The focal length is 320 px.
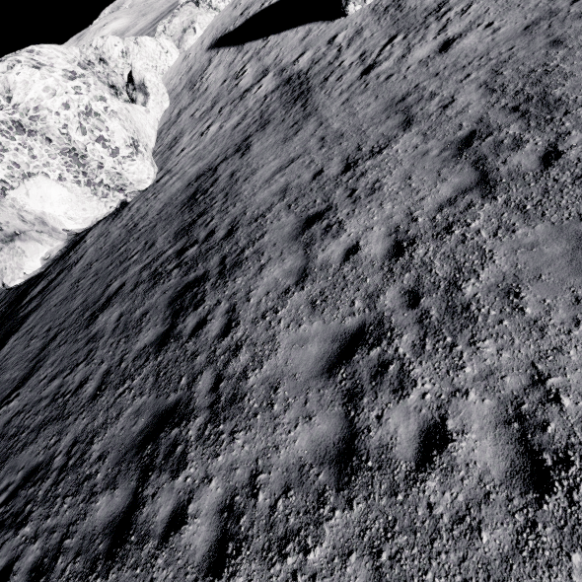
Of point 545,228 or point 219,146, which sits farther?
point 219,146

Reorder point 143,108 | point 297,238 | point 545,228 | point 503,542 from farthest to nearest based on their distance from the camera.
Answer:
point 143,108, point 297,238, point 545,228, point 503,542

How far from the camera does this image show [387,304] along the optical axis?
559 cm

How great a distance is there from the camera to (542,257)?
477 cm

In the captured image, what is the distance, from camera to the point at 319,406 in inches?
195

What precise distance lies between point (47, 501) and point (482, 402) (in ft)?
28.0

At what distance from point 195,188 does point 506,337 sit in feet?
45.0

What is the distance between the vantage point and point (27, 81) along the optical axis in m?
14.2

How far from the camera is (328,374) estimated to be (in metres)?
5.25

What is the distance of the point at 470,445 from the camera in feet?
12.1

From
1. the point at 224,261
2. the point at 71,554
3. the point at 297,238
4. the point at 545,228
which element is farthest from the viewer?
the point at 224,261

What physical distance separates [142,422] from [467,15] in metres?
17.5

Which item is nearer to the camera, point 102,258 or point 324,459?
point 324,459

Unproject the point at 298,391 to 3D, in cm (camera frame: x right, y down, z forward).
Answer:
(14, 172, 532)

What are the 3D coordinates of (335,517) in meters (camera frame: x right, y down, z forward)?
(0.57, 2.87, 3.88)

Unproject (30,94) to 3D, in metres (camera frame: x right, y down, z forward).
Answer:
(-11.25, -8.47, 14.29)

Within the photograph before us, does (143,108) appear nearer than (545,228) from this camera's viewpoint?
No

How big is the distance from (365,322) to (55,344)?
11.8 metres

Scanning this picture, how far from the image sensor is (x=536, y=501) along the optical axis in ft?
10.2

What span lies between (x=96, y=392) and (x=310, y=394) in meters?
6.35

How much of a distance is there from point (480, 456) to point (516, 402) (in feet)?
2.60

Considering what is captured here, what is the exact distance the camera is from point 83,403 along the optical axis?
8297mm

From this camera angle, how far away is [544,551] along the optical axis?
2.87 meters
